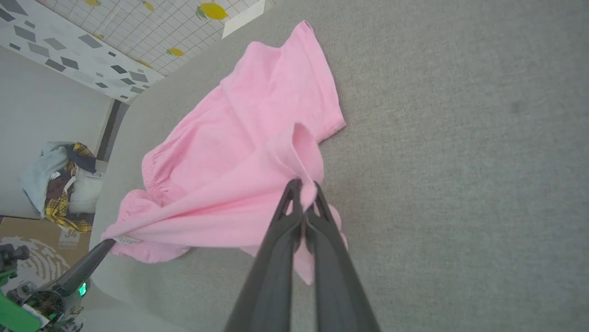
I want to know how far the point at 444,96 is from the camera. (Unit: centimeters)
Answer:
18.1 centimeters
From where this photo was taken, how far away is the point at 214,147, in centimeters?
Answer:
30.4 centimeters
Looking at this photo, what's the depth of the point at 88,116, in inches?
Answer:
67.4 inches
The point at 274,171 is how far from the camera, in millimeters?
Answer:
132 millimeters
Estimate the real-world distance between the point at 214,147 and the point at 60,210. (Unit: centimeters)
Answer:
154.5 centimeters
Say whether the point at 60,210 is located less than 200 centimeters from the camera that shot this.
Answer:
yes
